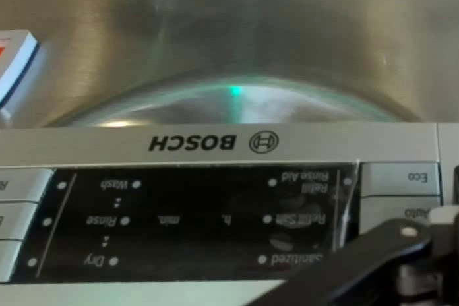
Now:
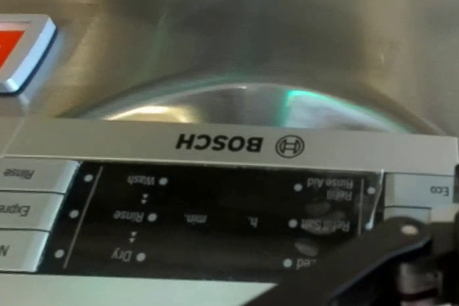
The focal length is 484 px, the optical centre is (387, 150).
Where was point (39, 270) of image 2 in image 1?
[12, 280]
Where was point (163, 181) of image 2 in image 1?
[136, 184]
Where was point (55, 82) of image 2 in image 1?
[35, 95]
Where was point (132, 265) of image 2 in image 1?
[105, 270]
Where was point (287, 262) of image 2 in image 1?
[261, 259]
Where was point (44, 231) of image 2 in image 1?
[17, 240]
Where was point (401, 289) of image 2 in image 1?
on the gripper
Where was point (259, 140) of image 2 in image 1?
[233, 137]
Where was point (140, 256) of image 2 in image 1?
[113, 260]
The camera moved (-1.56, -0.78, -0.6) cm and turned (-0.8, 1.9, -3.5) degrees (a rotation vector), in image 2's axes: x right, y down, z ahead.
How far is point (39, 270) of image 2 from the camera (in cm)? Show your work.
Same point in image 1: (12, 280)
Lens distortion: small
Corrected for the turn = (12, 280) rotated by (0.8, -1.9, 3.5) degrees = (-20, 252)
Shift in x = -20 - 39 = -59 px
Pixels from centre = -20 - 387 = -407 px
Depth = (focal length × move right - pixels from centre × move ahead) / shift = (484 × (-1.56) - (-407) × (-0.6)) / (-59) = (-755.04 - 244.2) / (-59) = -999.24 / (-59) = 16.9 cm
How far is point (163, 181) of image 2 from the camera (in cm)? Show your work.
Same point in image 1: (136, 184)
Lens distortion: small
Corrected for the turn = (136, 184) rotated by (0.8, -1.9, 3.5) degrees = (114, 162)
Shift in x = 114 - 163 = -49 px
Pixels from centre = 114 - 387 = -273 px
Depth = (focal length × move right - pixels from centre × move ahead) / shift = (484 × (-1.56) - (-273) × (-0.6)) / (-49) = (-755.04 - 163.8) / (-49) = -918.84 / (-49) = 18.8 cm
